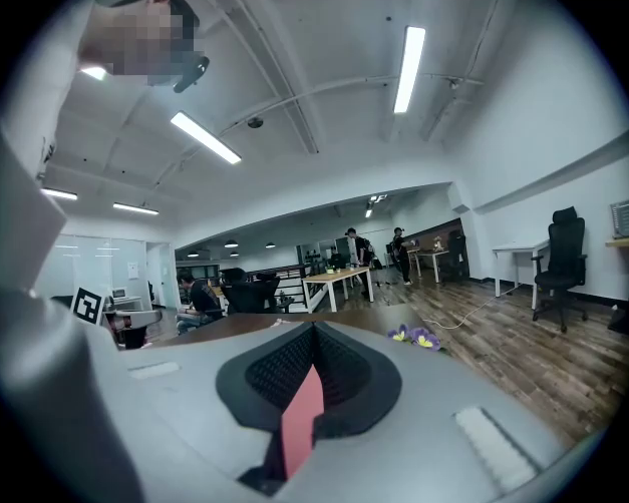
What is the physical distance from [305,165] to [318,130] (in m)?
0.810

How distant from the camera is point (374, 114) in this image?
1.998 m

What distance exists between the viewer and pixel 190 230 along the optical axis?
3801 mm

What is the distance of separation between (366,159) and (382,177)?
0.511 meters

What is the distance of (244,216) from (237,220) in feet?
0.760

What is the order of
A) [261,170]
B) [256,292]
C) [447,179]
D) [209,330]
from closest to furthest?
[209,330], [256,292], [447,179], [261,170]

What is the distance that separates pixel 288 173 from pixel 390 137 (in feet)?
7.408

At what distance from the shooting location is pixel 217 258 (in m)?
5.176

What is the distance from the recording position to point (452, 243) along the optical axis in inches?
94.18

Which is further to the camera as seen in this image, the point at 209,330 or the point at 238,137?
the point at 238,137

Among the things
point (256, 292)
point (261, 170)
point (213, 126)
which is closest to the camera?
point (256, 292)

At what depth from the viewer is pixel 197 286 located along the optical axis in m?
1.567

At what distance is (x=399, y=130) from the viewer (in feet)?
7.416

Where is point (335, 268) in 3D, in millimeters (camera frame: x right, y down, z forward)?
(441, 348, 3112)

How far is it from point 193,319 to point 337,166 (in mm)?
3508

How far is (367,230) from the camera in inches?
193.61

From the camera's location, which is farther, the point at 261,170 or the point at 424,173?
the point at 261,170

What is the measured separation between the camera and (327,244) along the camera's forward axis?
5196mm

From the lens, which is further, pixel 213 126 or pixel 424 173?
pixel 424 173

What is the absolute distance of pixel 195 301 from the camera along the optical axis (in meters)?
1.491

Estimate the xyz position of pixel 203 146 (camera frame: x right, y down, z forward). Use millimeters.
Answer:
(-1653, -1538, 1625)

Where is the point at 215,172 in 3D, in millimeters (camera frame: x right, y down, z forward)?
(-2497, -1960, 3082)

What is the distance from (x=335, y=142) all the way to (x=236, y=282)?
127.14 inches
